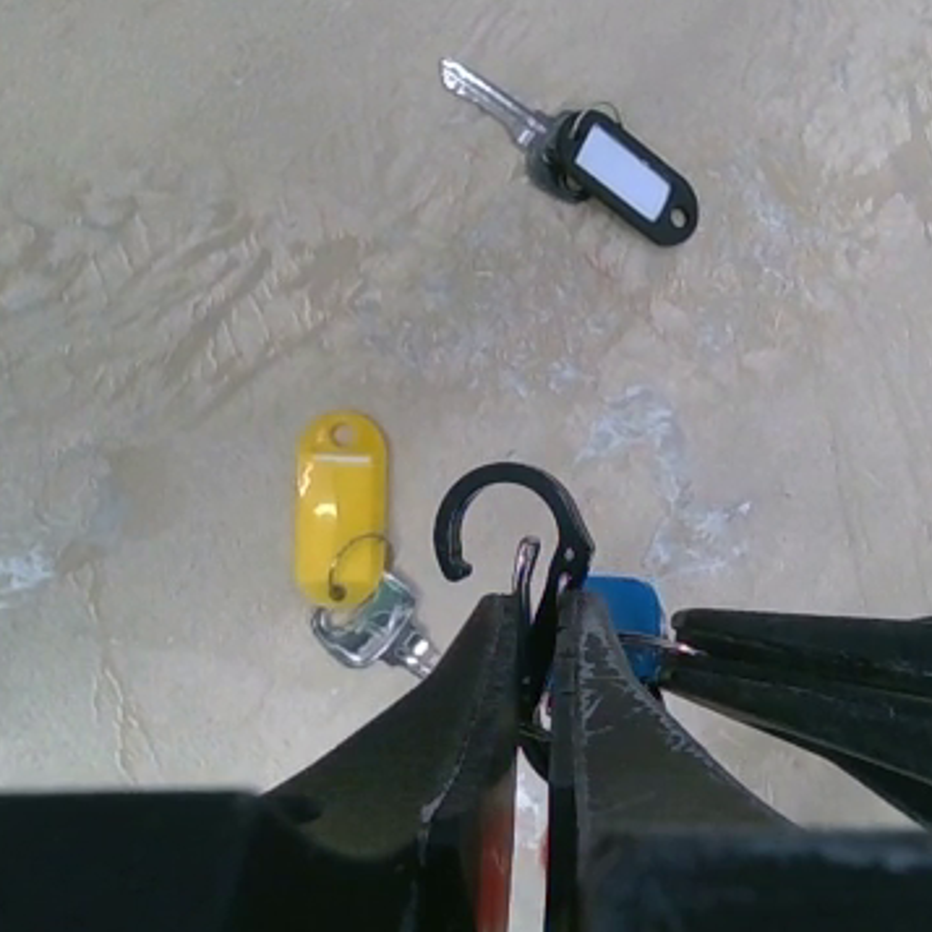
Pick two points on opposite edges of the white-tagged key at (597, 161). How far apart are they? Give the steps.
Physical size ≈ 6.8 cm
Opposite edges: (476, 105), (694, 206)
Size in pixels = √((694 − 476)² + (206 − 105)²) = 240 px
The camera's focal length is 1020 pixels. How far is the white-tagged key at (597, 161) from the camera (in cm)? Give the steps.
Depth = focal length × physical size ÷ size in pixels = 1020 × 6.8 ÷ 240 = 28.9 cm
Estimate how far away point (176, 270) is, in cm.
24.7
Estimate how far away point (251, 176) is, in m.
0.255
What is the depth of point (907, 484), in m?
0.319
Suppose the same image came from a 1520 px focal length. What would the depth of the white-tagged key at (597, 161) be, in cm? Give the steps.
Depth = focal length × physical size ÷ size in pixels = 1520 × 6.8 ÷ 240 = 43.1 cm
